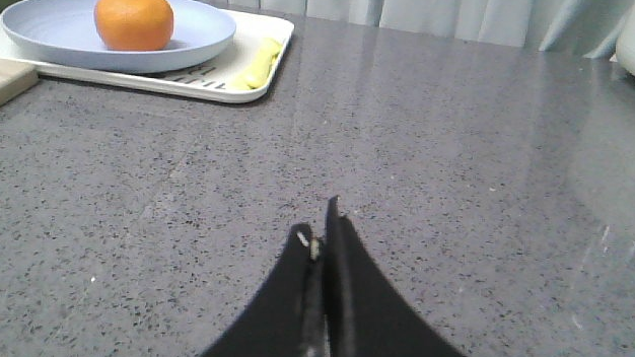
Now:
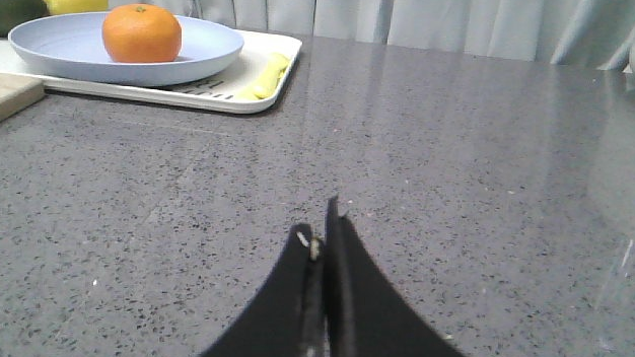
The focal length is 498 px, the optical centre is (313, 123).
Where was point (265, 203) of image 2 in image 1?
[256, 199]
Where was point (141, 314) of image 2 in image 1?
[137, 312]
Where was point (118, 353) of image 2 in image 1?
[115, 350]
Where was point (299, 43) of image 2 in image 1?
[292, 26]
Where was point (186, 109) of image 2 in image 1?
[178, 97]
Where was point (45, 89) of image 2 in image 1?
[38, 75]
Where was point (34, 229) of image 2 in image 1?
[33, 224]
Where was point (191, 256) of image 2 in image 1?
[184, 253]
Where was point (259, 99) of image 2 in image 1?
[251, 89]
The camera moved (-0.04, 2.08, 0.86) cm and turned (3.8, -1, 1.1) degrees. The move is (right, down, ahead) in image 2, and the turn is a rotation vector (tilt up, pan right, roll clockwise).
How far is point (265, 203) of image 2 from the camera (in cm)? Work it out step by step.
Match in image 1: (256, 199)
Lens distortion: small
With the camera's turn undone = (256, 199) rotated by (-3.8, 1, -1.1) degrees = (266, 234)
Disparity in y = 234 - 203 = 31 px
Pixels from centre = 234 - 123 = 111 px
Depth = (focal length · move down - pixels from centre · move ahead) / disparity = (498 · 2.08 - 111 · 0.86) / 31 = (1035.84 - 95.46) / 31 = 940.38 / 31 = 30.3 cm
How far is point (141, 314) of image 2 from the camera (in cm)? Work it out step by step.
Match in image 1: (137, 312)
Lens distortion: small
With the camera's turn undone = (137, 312) rotated by (-3.8, 1, -1.1) degrees = (146, 353)
Disparity in y = 353 - 314 = 39 px
Pixels from centre = 353 - 123 = 230 px
Depth = (focal length · move down - pixels from centre · move ahead) / disparity = (498 · 2.08 - 230 · 0.86) / 39 = (1035.84 - 197.8) / 39 = 838.04 / 39 = 21.5 cm
